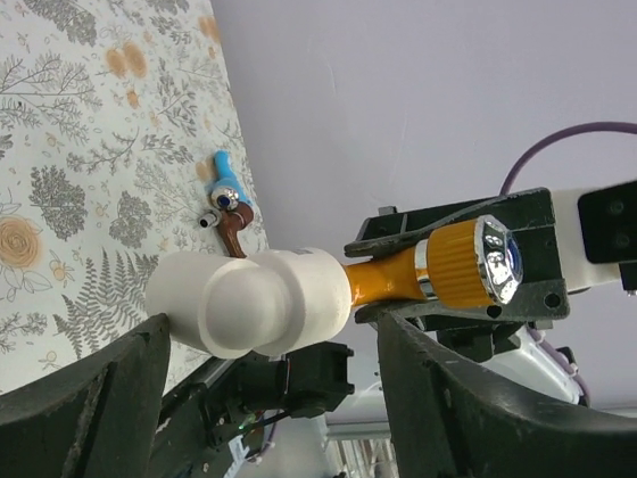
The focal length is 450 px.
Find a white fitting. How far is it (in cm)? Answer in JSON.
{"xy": [274, 302], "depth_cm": 15.4}
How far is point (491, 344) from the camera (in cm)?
36.9
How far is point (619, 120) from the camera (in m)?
0.64
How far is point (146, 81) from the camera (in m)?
0.52
